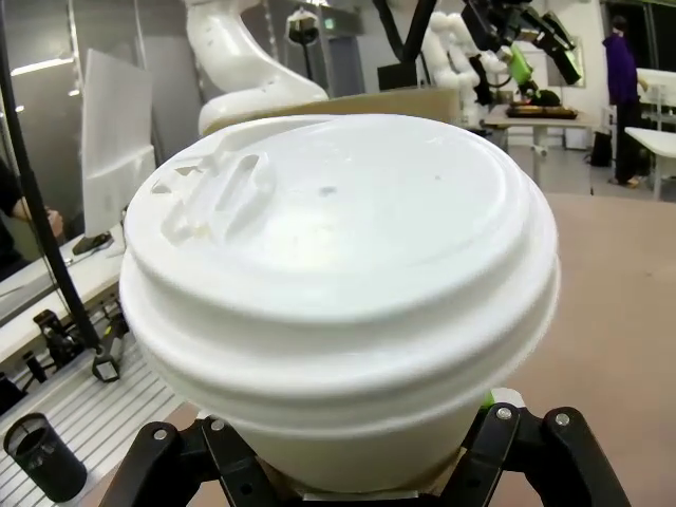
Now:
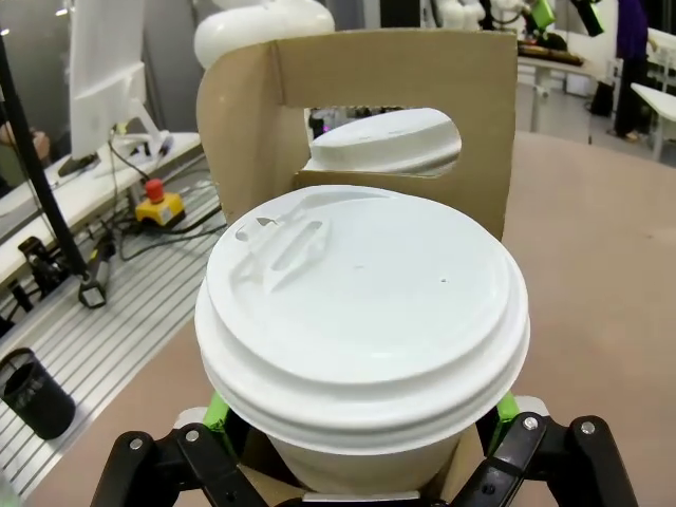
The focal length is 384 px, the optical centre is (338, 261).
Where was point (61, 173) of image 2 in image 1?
[76, 251]
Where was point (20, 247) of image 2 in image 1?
[35, 319]
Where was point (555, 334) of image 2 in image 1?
[558, 381]
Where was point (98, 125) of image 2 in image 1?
[110, 204]
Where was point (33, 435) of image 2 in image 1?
[44, 497]
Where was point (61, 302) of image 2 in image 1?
[75, 375]
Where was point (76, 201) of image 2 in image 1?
[90, 278]
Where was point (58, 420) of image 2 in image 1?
[70, 485]
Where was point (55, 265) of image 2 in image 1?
[69, 338]
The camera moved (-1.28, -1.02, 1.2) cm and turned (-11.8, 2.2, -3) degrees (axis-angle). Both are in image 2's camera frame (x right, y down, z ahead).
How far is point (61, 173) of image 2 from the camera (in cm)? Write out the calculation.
Match in image 1: (76, 251)
Lens distortion: too large to triangulate
Depth by eye ≈ 84.4 cm
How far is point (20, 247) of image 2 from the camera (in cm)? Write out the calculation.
Match in image 1: (35, 319)
Lens distortion: too large to triangulate
Depth by eye ≈ 56.1 cm
